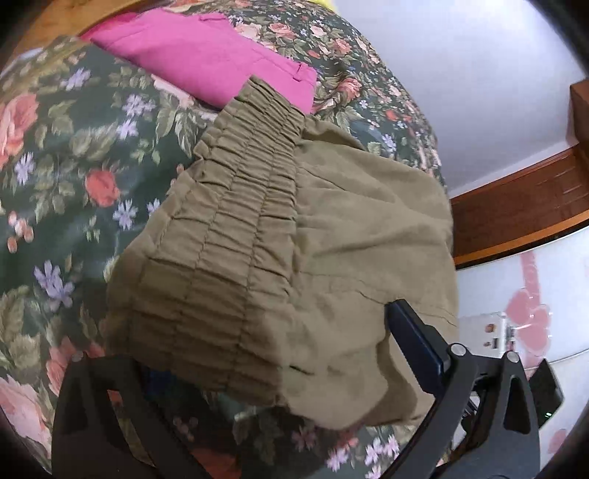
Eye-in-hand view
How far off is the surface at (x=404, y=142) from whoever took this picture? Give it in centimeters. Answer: 29.7 cm
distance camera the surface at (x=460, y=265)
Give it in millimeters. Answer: 1166 mm
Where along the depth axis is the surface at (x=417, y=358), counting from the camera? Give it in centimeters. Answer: 7.6 cm
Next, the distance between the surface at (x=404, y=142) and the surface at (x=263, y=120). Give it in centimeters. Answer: 26.7 cm
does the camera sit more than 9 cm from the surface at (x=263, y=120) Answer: yes
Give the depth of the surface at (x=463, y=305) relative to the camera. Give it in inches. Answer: 41.7 in
